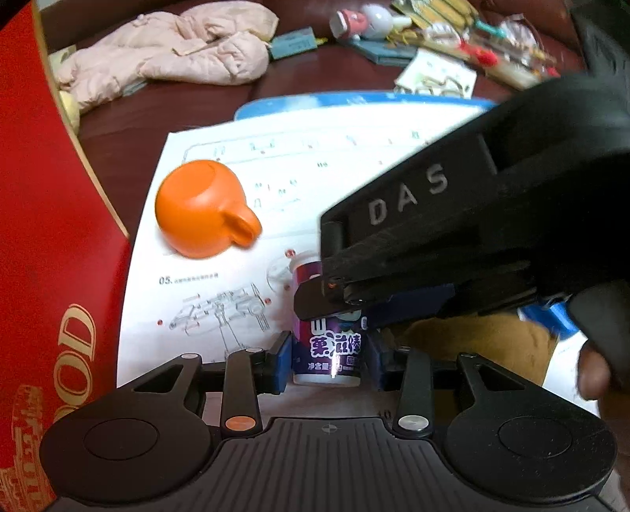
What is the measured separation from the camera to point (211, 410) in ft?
0.46

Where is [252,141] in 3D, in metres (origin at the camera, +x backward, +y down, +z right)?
(-0.272, -0.128, -0.074)

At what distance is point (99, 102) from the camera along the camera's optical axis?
1.250 ft

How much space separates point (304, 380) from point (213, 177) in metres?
0.14

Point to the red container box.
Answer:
(43, 244)

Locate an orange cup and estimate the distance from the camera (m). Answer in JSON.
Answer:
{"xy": [205, 210], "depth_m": 0.169}

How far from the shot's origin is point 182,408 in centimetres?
6.2

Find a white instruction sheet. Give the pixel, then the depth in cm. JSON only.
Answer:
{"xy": [315, 165], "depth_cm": 25.1}

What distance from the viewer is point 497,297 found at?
4.43 inches

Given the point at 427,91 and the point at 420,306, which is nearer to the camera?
the point at 420,306

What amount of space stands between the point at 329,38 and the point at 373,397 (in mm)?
789

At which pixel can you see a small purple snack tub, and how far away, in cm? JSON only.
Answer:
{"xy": [328, 350], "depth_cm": 12.5}

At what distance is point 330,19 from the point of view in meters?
0.53

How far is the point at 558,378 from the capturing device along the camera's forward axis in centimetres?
15.1

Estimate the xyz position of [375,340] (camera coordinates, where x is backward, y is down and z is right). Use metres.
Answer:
(-0.118, 0.030, 0.020)

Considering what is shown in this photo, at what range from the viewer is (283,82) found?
461 mm

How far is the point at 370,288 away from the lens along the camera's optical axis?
0.294 feet

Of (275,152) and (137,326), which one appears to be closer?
(137,326)

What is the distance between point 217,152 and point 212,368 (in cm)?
23.7

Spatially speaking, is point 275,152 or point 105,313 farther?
point 275,152

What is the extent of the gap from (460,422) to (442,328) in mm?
98

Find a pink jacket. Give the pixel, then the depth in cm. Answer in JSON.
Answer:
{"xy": [169, 59], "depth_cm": 41.6}
